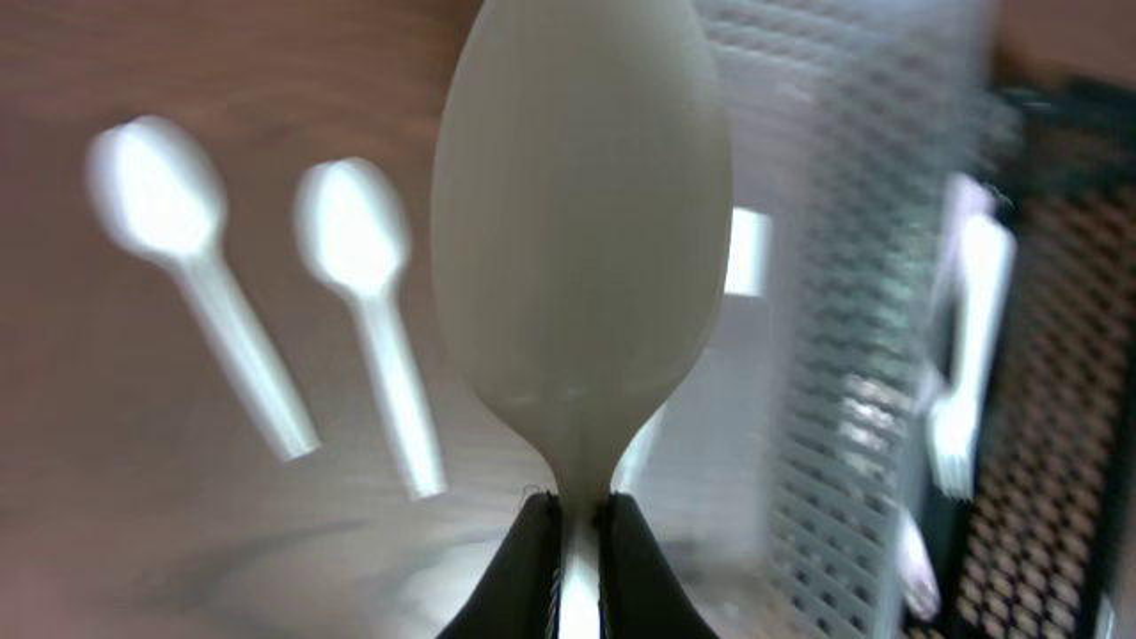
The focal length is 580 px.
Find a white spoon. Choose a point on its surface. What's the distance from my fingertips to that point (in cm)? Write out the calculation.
Where the fingertips would meet: pixel (566, 524), depth ≈ 9.5 cm
White spoon: pixel (155, 185), depth ≈ 25.6 cm
Ahead = object depth − fingertip depth = 25.6 − 9.5 = 16.1 cm
Right of the fingertips ≈ -18.6 cm
Down from the fingertips ≈ -9.4 cm
Total distance = √(ahead² + right² + down²) = √(16.1² + (-18.6)² + (-9.4)²) = 26.3 cm
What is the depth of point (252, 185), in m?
0.267
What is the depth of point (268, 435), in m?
0.276
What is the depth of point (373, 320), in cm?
28.1
